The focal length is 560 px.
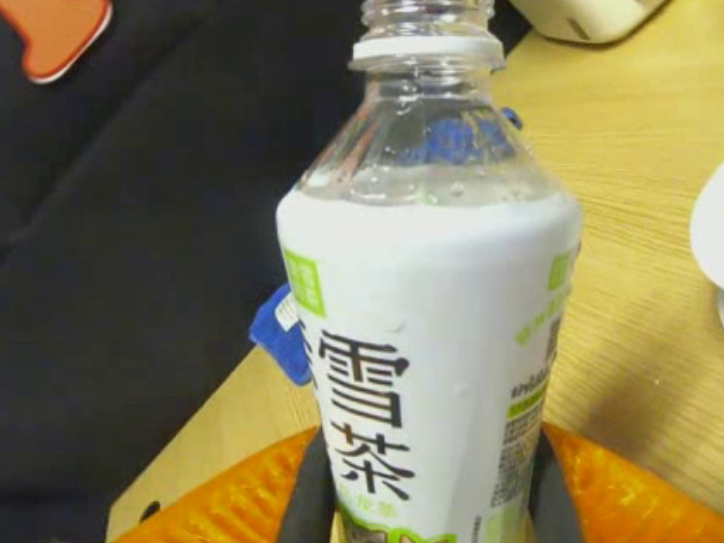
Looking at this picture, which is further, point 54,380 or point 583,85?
point 54,380

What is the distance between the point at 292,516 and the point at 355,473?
17 millimetres

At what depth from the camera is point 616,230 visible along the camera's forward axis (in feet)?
0.905

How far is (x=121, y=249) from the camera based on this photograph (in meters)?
0.539

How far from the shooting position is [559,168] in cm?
36.2

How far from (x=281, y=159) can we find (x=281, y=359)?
230 mm

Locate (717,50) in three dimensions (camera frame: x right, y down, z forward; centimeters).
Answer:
(24.1, -16.4, 28.8)

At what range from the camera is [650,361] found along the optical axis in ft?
0.669

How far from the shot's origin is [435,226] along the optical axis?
79mm

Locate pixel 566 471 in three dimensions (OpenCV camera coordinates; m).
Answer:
(0.045, 0.054, 0.115)

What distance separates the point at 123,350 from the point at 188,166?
0.250 meters

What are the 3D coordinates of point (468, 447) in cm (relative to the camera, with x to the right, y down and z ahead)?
(1.9, 3.8, 9.7)

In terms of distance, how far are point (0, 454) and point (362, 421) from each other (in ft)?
2.360

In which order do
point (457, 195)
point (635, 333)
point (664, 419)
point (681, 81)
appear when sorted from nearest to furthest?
1. point (457, 195)
2. point (664, 419)
3. point (635, 333)
4. point (681, 81)

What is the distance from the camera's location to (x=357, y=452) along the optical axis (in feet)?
0.346

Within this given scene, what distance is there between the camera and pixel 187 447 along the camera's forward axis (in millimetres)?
582

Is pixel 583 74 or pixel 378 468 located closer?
pixel 378 468

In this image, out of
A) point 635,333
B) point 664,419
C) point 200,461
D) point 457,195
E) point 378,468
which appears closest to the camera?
point 457,195

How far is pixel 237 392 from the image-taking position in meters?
0.566

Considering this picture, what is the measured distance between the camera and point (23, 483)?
0.596m

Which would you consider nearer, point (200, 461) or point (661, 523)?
point (661, 523)

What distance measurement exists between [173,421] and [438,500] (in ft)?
2.004

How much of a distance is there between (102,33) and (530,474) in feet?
1.768
